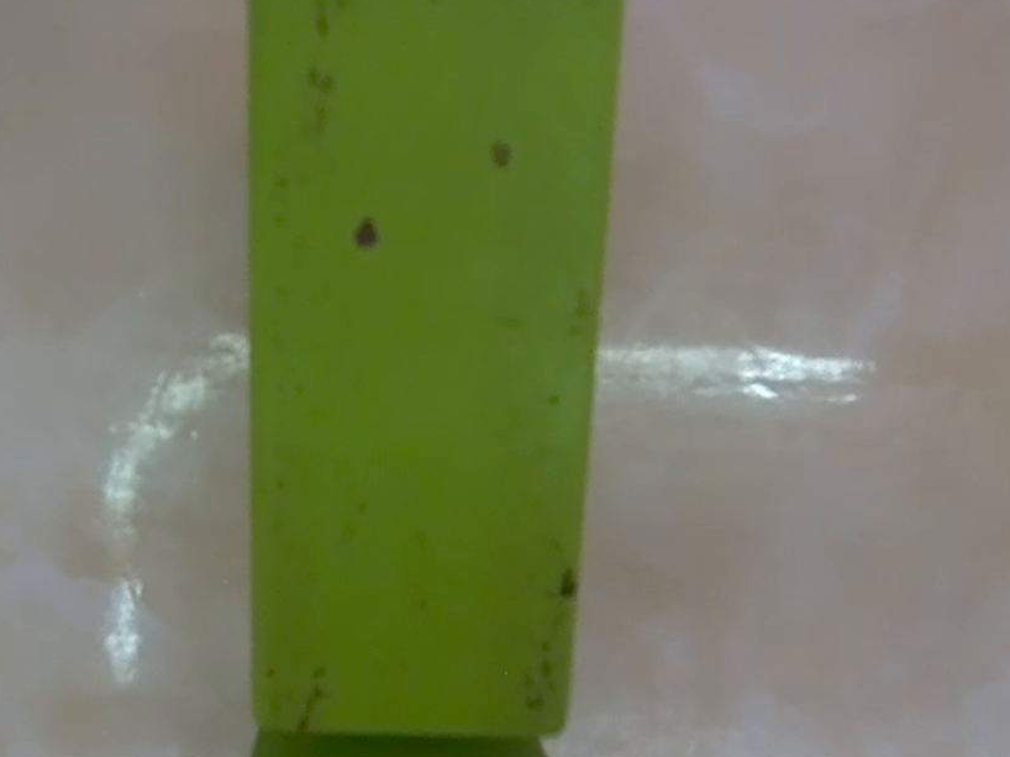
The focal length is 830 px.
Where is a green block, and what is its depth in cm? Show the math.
Pixel: (495, 215)
Endpoints: (252, 345), (594, 356)
Size in pixels = sqrt((594 - 252)^2 + (356 - 345)^2) = 342 px
Real size ≈ 2.8 cm
Depth = focal length * real size / size in pixels = 830 * 2.8 / 342 = 6.8 cm
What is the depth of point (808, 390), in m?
0.10
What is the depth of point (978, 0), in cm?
9.0
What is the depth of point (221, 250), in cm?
9.5
